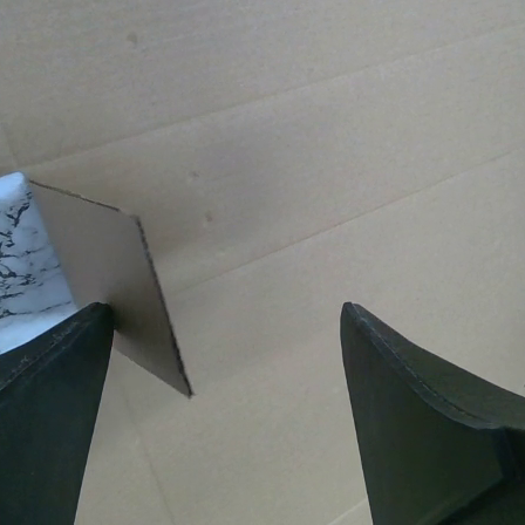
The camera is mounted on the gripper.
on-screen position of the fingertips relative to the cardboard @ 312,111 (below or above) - below
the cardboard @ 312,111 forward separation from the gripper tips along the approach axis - 7.7 centimeters
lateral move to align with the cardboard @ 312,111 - 3.1 centimeters right
